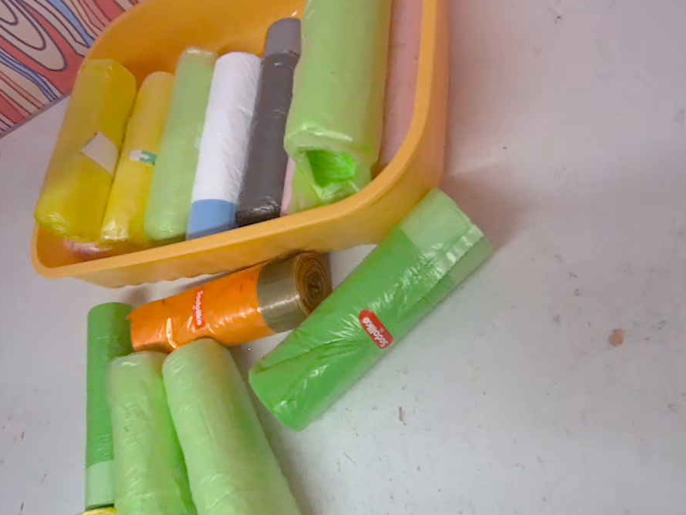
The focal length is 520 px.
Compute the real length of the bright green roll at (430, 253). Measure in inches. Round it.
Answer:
6 in.
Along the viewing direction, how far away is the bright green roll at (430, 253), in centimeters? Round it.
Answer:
27 cm.
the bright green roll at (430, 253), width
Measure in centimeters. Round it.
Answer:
4 cm.
